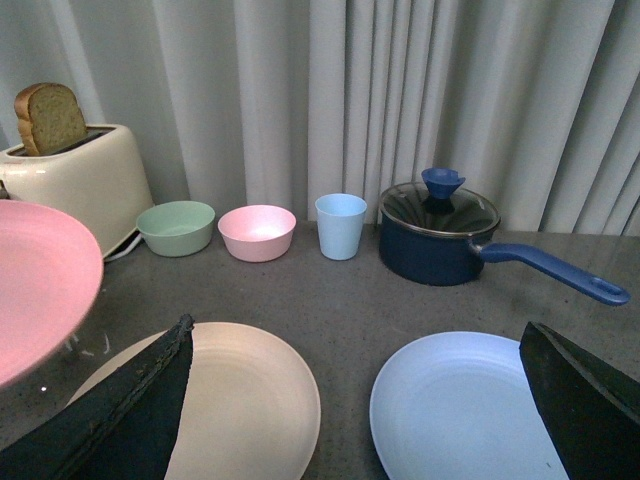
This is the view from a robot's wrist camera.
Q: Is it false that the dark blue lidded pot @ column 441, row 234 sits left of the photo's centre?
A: yes
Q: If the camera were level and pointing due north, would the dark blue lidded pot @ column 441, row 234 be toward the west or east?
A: east
